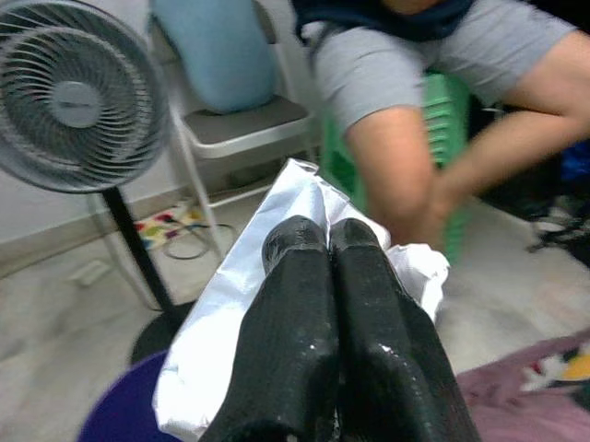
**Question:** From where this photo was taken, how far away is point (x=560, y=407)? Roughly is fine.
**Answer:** 41cm.

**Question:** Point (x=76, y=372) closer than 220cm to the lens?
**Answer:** Yep.

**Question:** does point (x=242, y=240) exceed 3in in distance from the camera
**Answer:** Yep.

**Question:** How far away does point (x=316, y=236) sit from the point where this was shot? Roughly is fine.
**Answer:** 8cm.

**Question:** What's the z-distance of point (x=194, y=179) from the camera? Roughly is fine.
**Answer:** 119cm.

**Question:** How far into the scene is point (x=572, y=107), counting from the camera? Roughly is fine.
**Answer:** 67cm.

